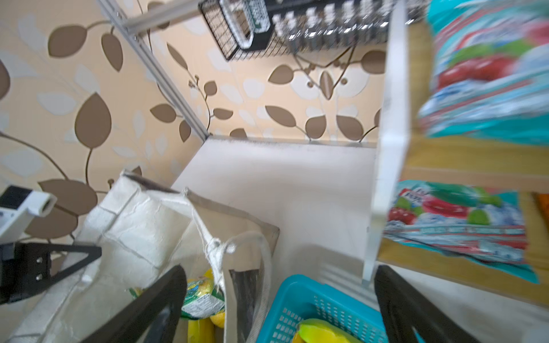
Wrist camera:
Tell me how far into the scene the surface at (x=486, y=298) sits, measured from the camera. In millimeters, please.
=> 302
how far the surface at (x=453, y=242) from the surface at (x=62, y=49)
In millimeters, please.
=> 887
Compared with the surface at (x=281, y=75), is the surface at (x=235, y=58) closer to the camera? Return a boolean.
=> True
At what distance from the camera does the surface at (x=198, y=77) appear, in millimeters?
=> 659
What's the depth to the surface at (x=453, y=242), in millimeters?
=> 202
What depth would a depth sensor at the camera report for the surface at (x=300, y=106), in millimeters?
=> 585
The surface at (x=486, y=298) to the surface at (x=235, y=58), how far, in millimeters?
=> 566
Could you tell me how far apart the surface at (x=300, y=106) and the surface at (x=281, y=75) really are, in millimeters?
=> 102
